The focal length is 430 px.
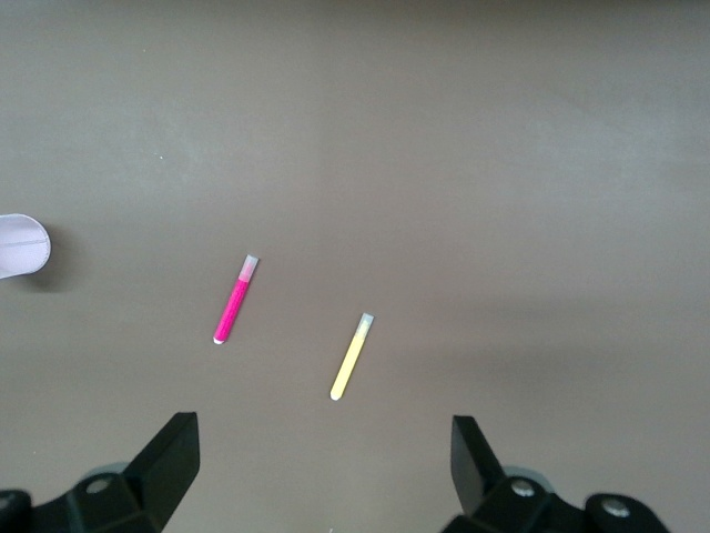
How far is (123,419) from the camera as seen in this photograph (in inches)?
24.37

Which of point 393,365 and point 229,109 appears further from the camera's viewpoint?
point 393,365

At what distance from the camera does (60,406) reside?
2.015 ft

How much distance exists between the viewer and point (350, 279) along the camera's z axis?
0.599m

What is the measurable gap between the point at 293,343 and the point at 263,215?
18.4 centimetres

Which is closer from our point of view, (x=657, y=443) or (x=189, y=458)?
(x=189, y=458)

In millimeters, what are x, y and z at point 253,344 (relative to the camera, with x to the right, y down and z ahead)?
(-148, 109, 609)

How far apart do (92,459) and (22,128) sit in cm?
47.3

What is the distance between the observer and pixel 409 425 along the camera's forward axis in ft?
2.067

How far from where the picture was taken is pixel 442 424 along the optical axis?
2.068 feet

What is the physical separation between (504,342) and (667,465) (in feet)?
1.067

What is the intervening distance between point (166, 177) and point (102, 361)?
279 millimetres

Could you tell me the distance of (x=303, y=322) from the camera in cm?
60.6

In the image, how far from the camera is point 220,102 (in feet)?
1.844

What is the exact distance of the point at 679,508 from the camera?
65.5 centimetres

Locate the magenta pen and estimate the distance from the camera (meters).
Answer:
(235, 301), 0.594 meters

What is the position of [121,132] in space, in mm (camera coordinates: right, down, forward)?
(-314, -180, 565)

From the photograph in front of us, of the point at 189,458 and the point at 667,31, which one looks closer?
the point at 189,458
